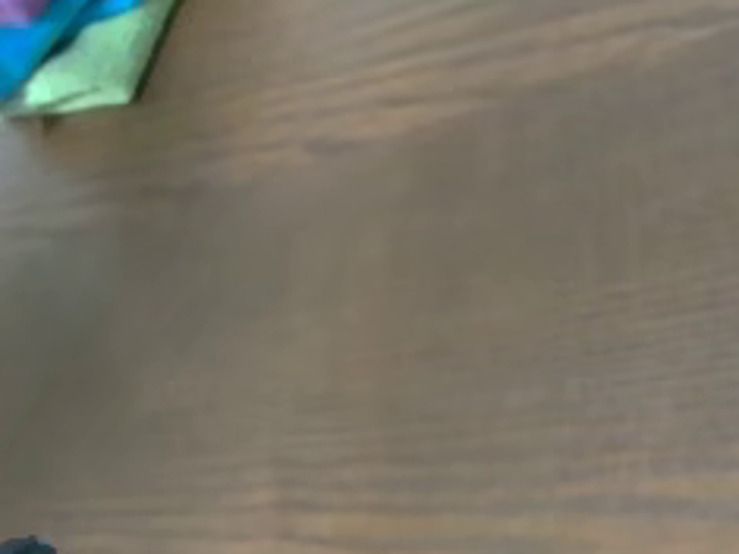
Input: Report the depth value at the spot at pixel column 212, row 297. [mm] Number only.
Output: 459
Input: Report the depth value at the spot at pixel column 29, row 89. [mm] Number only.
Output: 595
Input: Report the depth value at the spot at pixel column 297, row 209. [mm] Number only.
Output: 449
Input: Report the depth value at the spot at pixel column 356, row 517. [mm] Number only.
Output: 354
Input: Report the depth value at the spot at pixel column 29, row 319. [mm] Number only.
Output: 542
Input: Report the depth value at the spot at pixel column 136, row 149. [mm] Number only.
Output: 555
